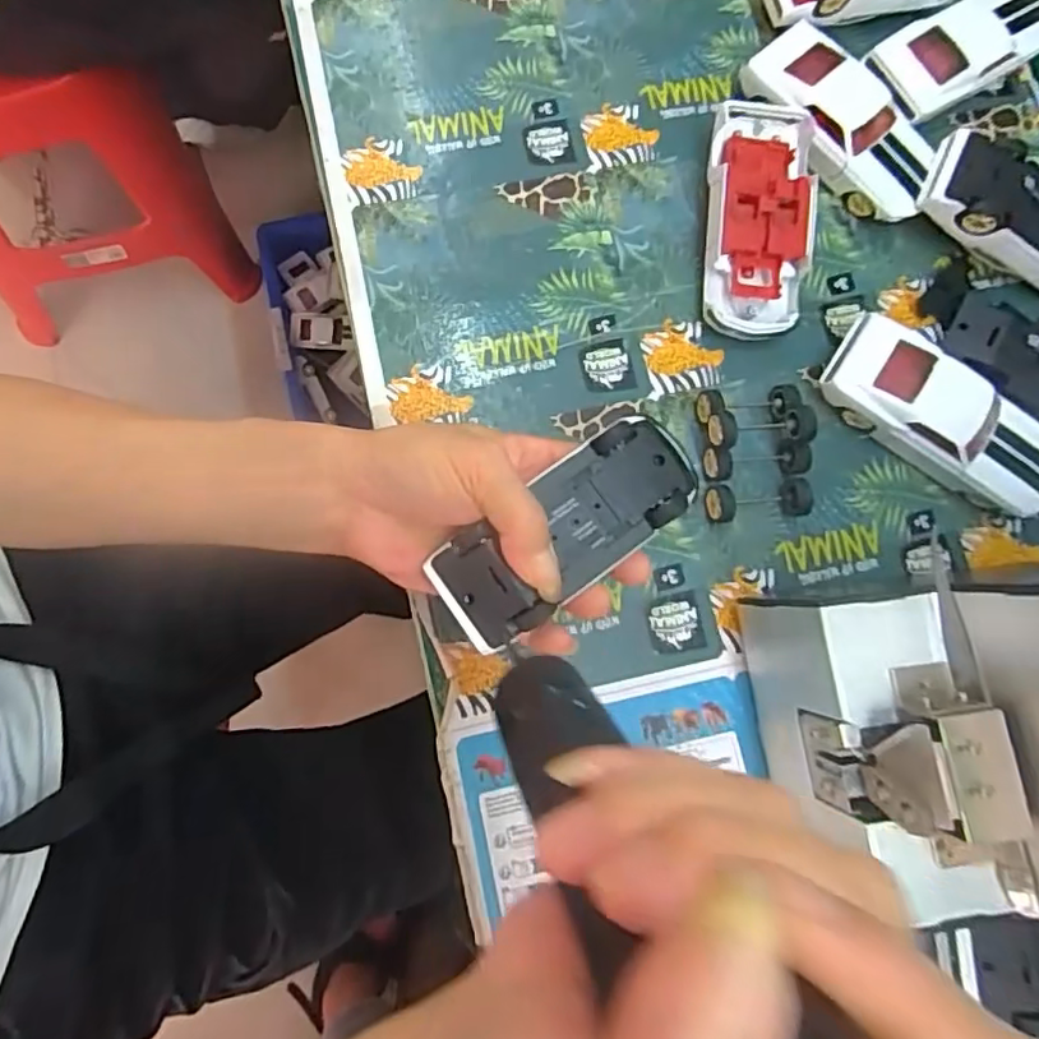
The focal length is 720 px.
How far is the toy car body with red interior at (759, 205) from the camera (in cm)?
40.5
